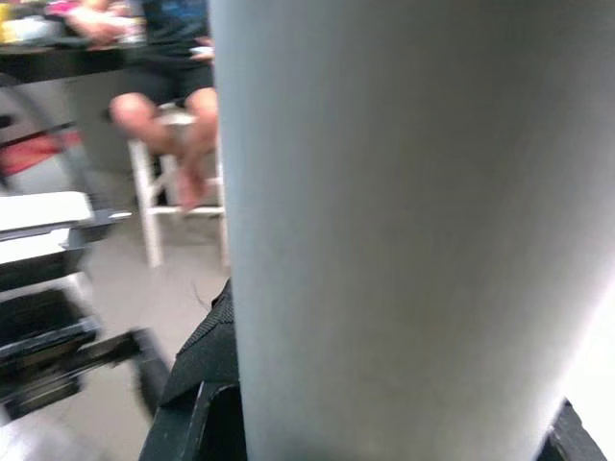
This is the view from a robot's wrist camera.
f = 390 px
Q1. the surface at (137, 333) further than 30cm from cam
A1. nope

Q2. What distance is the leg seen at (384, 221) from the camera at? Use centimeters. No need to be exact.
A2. The leg seen at (384, 221) sits about 4cm away.

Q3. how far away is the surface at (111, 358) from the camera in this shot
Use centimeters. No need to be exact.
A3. The surface at (111, 358) sits about 19cm away.

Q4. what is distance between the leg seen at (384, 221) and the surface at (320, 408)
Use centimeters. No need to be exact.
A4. I get 3cm.

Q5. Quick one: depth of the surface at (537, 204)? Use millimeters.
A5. Maybe 43mm.

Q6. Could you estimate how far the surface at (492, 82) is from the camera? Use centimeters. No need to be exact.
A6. About 4cm.

